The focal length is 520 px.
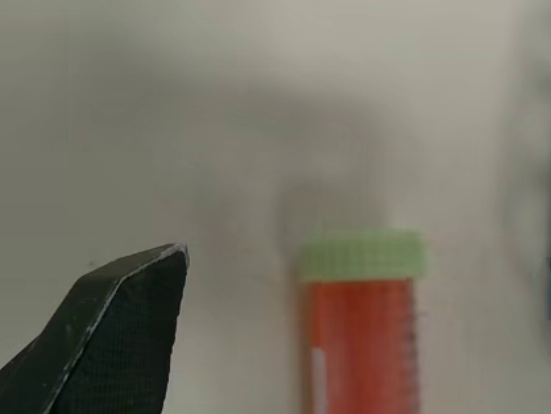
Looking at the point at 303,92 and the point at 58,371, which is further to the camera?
the point at 303,92

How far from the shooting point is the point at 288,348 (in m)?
0.13

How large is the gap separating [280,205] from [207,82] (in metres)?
0.04

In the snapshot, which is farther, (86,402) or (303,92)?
(303,92)

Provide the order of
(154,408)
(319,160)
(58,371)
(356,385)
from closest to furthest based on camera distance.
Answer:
(58,371) → (154,408) → (356,385) → (319,160)

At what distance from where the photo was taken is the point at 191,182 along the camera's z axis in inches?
5.35

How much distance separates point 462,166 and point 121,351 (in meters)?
0.12

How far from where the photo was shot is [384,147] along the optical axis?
0.495 feet

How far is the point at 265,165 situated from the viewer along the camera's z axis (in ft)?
0.47

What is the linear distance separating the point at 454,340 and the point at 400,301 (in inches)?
1.01

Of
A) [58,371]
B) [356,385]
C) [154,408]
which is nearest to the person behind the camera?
[58,371]

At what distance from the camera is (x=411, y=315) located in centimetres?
13.9

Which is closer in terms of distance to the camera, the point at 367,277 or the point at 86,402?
the point at 86,402

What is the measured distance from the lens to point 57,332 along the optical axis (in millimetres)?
67

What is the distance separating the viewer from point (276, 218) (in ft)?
0.46

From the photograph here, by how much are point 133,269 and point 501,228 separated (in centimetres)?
12.0

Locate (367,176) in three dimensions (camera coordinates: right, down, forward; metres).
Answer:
(0.026, -0.009, 0.148)

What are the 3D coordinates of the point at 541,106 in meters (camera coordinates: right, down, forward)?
(0.090, -0.034, 0.168)

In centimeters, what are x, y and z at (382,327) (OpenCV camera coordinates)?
(2.6, 3.0, 12.6)

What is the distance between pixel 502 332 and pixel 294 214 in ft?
0.24

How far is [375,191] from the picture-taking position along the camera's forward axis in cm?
14.8

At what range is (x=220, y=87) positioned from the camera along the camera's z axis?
5.62 inches

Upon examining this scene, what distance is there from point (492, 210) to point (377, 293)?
56mm
